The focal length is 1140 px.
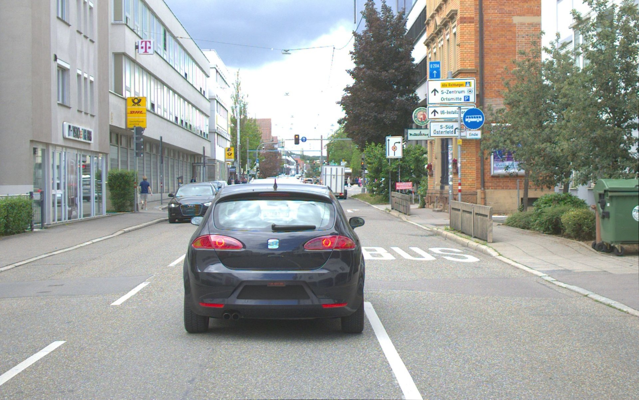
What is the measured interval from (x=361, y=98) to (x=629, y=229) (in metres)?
51.7

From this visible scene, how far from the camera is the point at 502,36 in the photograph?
41.4m

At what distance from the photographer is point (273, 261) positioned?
1009 centimetres

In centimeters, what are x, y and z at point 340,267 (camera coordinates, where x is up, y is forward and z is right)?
(-63, 1015, 21)

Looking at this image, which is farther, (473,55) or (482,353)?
(473,55)

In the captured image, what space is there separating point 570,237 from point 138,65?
4040 centimetres

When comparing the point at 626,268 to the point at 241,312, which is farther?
the point at 626,268

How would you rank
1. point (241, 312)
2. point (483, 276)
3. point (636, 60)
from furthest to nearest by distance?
point (636, 60), point (483, 276), point (241, 312)

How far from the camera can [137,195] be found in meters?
48.8

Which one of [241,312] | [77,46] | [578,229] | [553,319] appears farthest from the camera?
[77,46]

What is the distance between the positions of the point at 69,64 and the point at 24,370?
29.1 metres

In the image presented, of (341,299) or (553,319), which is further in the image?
(553,319)

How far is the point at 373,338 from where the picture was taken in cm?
1071

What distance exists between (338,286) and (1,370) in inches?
116

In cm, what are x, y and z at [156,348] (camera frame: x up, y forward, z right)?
(-136, 1022, -145)

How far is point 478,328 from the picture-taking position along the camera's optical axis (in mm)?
11684

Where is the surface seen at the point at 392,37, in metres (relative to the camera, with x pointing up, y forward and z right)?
(9.57, 69.64, 4.58)

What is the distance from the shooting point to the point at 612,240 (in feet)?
72.9

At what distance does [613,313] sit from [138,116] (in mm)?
48507

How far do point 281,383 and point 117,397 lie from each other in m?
1.24

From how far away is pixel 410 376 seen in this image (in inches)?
346

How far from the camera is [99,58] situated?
42.0 m

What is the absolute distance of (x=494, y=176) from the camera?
136 feet
